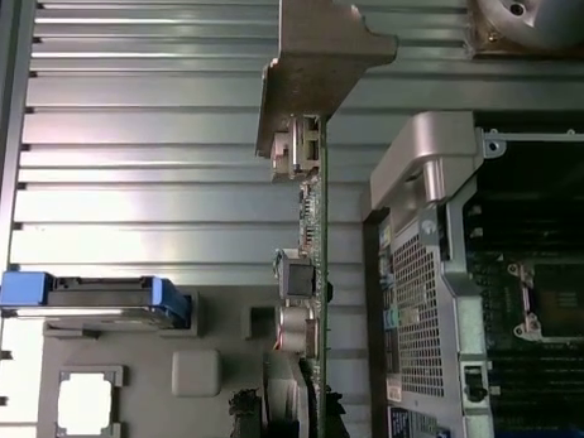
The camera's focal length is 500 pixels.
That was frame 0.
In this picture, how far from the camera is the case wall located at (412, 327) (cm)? 37 cm
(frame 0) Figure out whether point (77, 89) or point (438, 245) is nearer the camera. Point (438, 245)
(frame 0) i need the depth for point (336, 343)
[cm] 45 cm
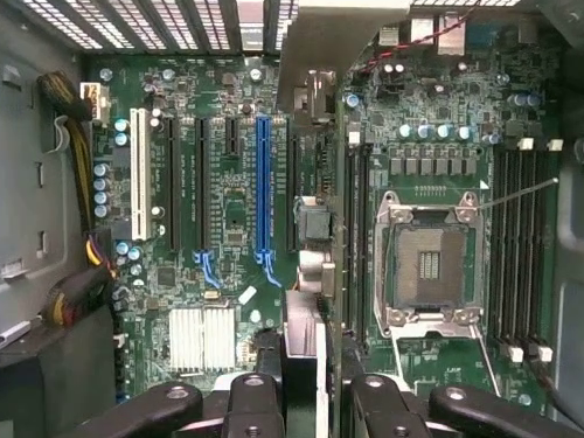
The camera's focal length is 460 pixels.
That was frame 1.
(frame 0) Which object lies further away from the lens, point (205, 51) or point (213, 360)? Point (205, 51)
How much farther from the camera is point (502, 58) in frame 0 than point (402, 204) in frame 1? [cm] 23 cm
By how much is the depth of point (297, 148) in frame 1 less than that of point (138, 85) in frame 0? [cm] 20 cm
